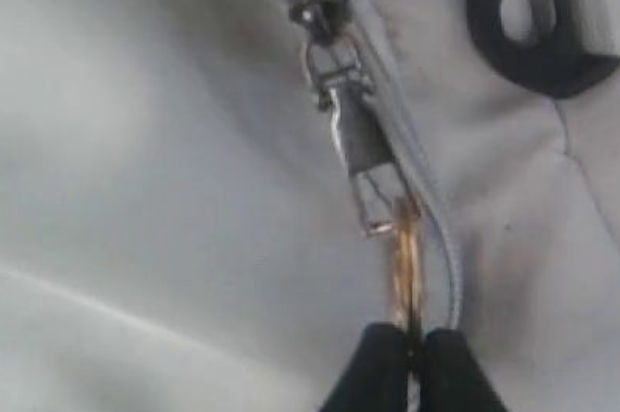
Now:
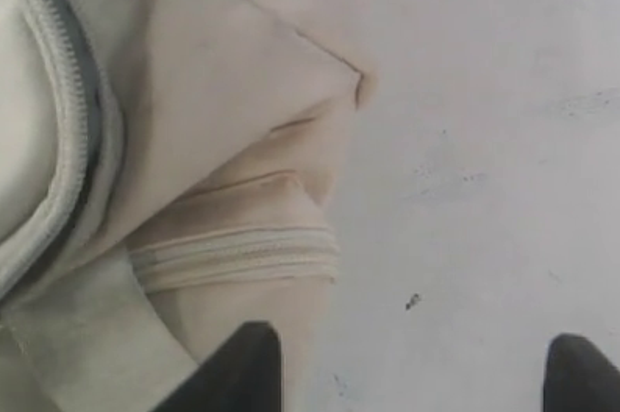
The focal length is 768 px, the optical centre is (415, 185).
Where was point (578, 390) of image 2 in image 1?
on the gripper
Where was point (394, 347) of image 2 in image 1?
out of view
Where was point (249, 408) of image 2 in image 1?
on the gripper
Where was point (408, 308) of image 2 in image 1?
out of view
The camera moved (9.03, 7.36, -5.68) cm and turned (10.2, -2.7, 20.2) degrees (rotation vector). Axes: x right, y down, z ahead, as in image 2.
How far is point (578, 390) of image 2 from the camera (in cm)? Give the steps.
In image 1: it moves with the camera, so can't triangulate
Estimated depth ≈ 9.8 cm
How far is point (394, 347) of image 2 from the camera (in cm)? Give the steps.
In image 1: out of view, so can't triangulate
Estimated depth ≈ 30.5 cm
